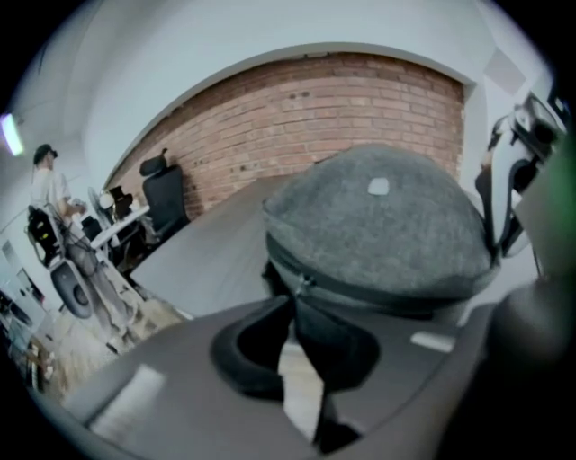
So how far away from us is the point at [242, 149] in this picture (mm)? 746 mm
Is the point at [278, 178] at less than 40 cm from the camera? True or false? false
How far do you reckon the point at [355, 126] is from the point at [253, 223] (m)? 0.730 m
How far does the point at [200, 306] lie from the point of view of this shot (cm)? 14.6 cm
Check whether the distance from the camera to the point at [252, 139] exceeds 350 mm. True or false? true
